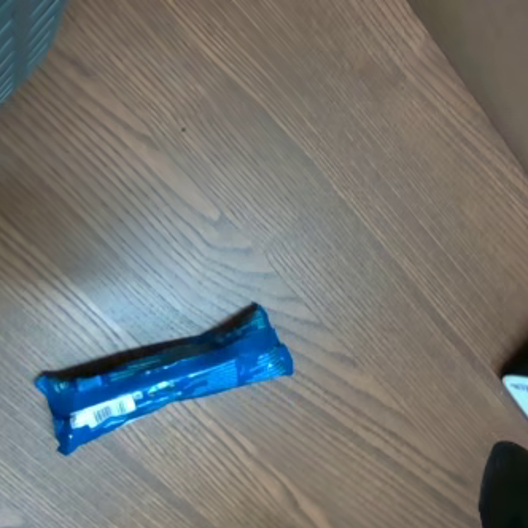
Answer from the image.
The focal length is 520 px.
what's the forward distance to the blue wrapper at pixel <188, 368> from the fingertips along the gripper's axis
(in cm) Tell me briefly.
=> 25.7 cm ahead.
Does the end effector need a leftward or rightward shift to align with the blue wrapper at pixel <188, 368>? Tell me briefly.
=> Left for the blue wrapper at pixel <188, 368>.
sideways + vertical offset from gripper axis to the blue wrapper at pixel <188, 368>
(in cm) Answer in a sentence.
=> It's 1.1 cm to the left and 15.7 cm down in the gripper's frame.
